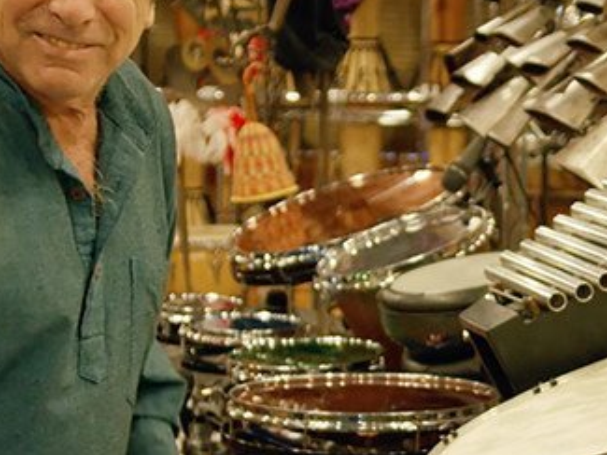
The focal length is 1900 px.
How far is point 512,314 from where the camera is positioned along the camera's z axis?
3.54 m

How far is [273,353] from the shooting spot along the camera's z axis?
4704 mm

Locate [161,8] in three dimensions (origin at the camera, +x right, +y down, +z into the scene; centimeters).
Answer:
(-71, -112, 993)

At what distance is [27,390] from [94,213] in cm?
22

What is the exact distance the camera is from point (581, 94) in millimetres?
5311

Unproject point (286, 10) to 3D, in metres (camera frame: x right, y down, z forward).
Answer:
(-0.05, -0.78, 6.91)

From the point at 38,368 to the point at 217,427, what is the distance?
2.18 m

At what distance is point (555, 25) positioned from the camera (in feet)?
21.2

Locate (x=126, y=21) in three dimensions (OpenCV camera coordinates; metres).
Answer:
(-0.19, -0.22, 2.13)

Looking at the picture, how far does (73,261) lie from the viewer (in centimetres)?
211

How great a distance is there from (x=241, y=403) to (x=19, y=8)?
174 centimetres

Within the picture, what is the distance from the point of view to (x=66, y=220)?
6.96 feet

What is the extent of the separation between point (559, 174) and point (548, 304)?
6.19m

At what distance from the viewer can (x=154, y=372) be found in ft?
8.26

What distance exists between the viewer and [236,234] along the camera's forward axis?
6.32 m

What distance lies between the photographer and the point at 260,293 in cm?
855

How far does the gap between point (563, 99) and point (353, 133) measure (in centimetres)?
479
